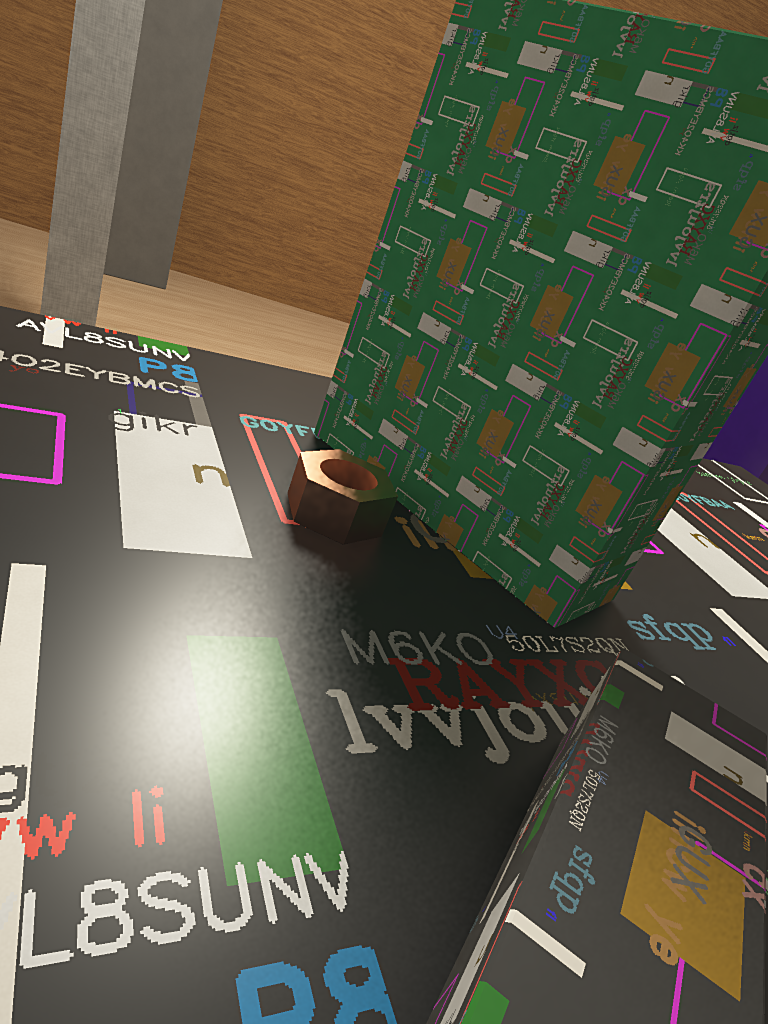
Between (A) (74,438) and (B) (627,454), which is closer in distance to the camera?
(B) (627,454)

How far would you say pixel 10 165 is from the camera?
2625 mm

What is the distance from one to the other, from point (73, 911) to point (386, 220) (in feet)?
0.91

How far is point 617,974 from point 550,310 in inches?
8.32

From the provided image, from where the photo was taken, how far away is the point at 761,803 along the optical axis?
6.21 inches

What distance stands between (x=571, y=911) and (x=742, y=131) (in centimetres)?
21.8

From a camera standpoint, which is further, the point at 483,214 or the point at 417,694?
the point at 483,214

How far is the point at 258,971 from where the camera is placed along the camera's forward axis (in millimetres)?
128

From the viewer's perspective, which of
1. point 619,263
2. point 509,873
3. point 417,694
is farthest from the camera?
point 619,263

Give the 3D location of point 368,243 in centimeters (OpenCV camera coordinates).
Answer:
(-6.9, -119.8, 303.8)

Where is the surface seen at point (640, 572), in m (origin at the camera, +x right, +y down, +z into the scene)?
(0.131, 0.031, 0.348)

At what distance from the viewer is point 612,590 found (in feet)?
0.98

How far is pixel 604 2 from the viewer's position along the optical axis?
2729 mm

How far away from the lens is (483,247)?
272 mm

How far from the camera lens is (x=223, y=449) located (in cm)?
30.5

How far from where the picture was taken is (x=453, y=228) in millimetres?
281

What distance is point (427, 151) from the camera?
0.936ft

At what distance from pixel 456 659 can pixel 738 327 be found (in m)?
0.14

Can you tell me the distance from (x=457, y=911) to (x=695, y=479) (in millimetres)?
466

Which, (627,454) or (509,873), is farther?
(627,454)

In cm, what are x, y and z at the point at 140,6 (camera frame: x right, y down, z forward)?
(-51.8, -107.6, 144.8)

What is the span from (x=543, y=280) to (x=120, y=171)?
2.59 metres

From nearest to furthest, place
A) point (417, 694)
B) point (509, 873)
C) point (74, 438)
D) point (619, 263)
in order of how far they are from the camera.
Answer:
point (509, 873) < point (417, 694) < point (619, 263) < point (74, 438)
